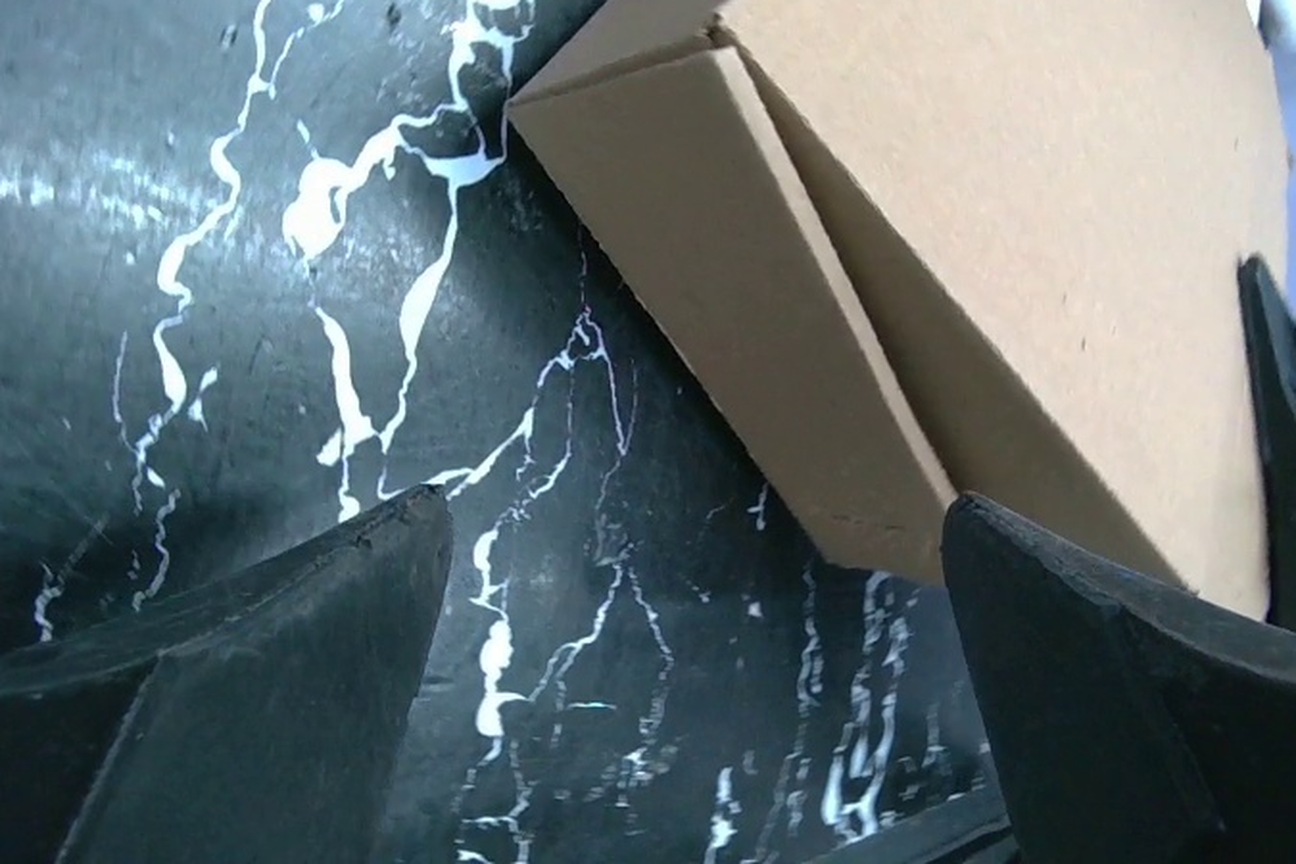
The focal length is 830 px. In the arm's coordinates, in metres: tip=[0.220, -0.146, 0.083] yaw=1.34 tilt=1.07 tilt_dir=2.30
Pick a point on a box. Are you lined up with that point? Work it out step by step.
Box: pixel (911, 154)
Going straight down, the gripper lands at: (480, 469)
Offset right in the image ≈ 0.043 m
Offset up in the image ≈ 0.067 m
Image right, in the arm's axes = (cos(yaw), sin(yaw)) = (cos(1.34), sin(1.34)) = (0.229, 0.973)
Image up, in the arm's axes = (-sin(yaw), cos(yaw)) = (-0.973, 0.229)
Move = offset right × image right + offset up × image up = 0.043 × (0.229, 0.973) + 0.067 × (-0.973, 0.229) = (-0.055, 0.057) m
Goal = tip + move = (0.220, -0.146) + (-0.055, 0.057) = (0.165, -0.089) m
Length of the move = √((-0.055)² + 0.057²) = 0.079 m
Lined up (within 0.02 m)? 0.079 ≥ 0.02, so no
